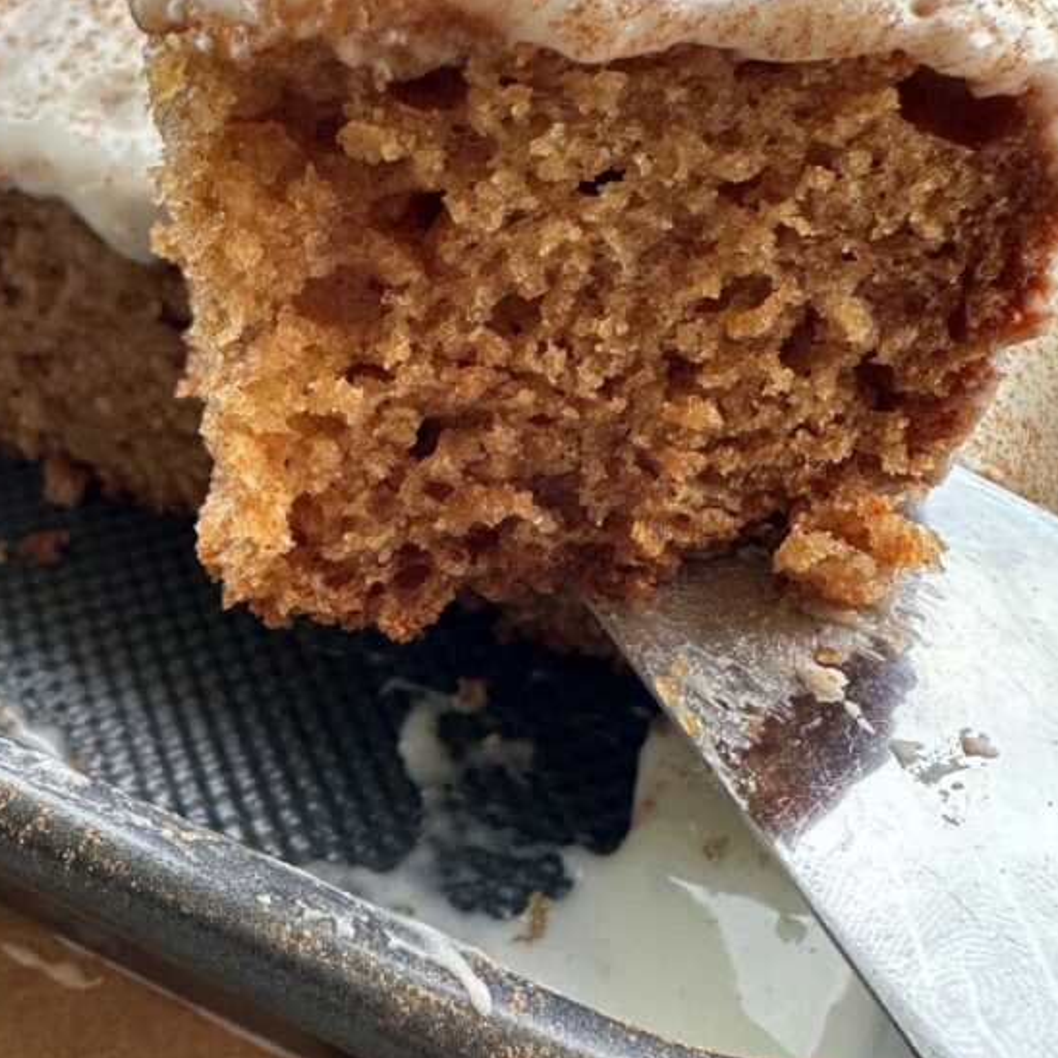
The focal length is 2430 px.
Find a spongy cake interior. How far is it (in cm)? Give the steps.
Pixel: (580, 313)
Endpoints: (199, 352), (1045, 257)
Apparent size = sqrt((1045 - 199)^2 + (352 - 257)^2) = 851 px
True size ≈ 5.9 cm
Distance = focal length * true size / apparent size = 2430 * 5.9 / 851 = 16.8 cm
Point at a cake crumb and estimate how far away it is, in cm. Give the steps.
Pixel: (854, 551)
Endpoints: (773, 558), (939, 541)
Apparent size = sqrt((939 - 773)^2 + (558 - 541)^2) = 167 px
True size ≈ 1.2 cm
Distance = focal length * true size / apparent size = 2430 * 1.2 / 167 = 17.5 cm
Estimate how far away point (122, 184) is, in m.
0.200
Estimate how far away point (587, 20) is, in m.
0.154
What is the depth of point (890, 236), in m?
0.168
